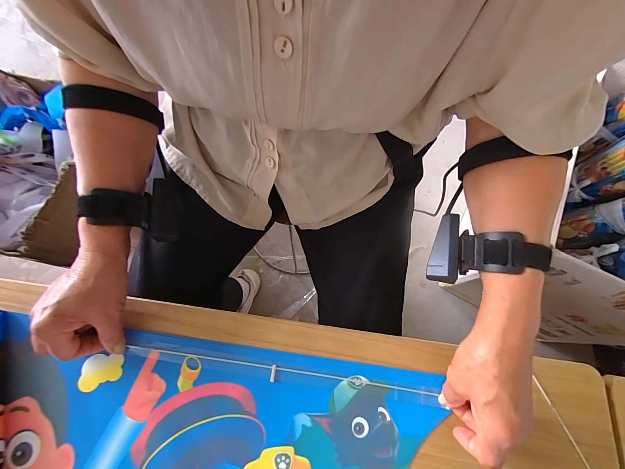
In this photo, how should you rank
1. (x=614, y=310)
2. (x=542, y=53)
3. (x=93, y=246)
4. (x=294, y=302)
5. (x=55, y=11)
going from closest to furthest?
(x=542, y=53) < (x=55, y=11) < (x=93, y=246) < (x=614, y=310) < (x=294, y=302)

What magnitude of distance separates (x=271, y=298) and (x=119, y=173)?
60.3cm

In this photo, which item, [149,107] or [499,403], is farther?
[149,107]

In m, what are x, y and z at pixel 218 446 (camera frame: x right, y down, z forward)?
(-0.096, 0.216, 0.275)

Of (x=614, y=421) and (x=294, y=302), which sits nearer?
(x=614, y=421)

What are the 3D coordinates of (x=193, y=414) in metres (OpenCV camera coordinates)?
(-0.125, 0.188, 0.284)

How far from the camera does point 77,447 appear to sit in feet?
0.899

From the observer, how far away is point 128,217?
0.940 feet

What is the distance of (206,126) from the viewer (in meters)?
0.298

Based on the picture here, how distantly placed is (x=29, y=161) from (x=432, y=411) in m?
0.805

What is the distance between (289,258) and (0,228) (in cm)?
60.2

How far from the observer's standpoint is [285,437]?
0.280m

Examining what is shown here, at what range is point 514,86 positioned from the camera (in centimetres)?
17.7

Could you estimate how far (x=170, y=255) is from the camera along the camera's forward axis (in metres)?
0.357

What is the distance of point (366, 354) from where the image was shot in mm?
310

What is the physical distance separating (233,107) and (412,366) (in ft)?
1.046

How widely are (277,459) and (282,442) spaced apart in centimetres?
1.5

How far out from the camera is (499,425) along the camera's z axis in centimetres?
21.7

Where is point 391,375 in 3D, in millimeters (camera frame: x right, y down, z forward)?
(88, 157, 301)

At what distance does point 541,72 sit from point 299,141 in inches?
7.42

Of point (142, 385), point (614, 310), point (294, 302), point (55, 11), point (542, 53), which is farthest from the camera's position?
point (294, 302)

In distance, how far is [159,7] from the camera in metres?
0.158
